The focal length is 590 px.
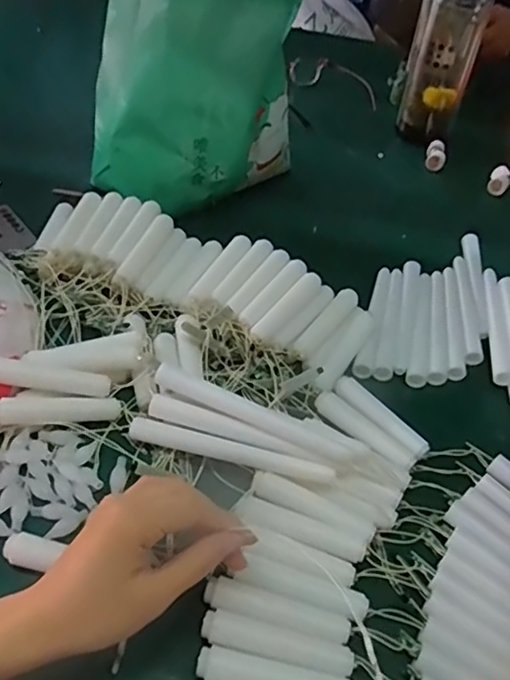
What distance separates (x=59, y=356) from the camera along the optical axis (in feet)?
1.518

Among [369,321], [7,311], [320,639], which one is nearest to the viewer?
[320,639]

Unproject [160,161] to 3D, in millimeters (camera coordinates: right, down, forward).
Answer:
(-98, -183, 614)

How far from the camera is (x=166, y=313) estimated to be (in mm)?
520

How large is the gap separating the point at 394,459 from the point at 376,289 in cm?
20.3

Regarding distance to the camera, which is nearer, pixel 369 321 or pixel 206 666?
pixel 206 666

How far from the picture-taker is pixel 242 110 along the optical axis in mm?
581

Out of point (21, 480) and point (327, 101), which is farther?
point (327, 101)

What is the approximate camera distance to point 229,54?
54.1 cm

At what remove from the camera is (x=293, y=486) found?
1.313 ft

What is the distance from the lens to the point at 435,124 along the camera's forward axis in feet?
2.608

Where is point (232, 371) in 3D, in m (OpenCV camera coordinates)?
(-0.019, 0.026, 0.486)

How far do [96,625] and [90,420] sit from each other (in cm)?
18.6

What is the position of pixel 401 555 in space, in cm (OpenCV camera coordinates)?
(9.8, 14.4, 38.3)

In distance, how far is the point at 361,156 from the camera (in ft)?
2.591

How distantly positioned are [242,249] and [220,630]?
0.331 metres

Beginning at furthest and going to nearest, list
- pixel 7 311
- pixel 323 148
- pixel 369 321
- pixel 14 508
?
1. pixel 323 148
2. pixel 369 321
3. pixel 7 311
4. pixel 14 508

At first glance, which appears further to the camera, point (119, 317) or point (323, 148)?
point (323, 148)

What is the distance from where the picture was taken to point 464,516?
0.397 metres

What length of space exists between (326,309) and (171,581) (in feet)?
0.942

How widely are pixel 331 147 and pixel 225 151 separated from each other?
244mm

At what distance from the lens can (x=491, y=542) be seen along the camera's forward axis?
380mm

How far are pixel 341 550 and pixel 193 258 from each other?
0.308m
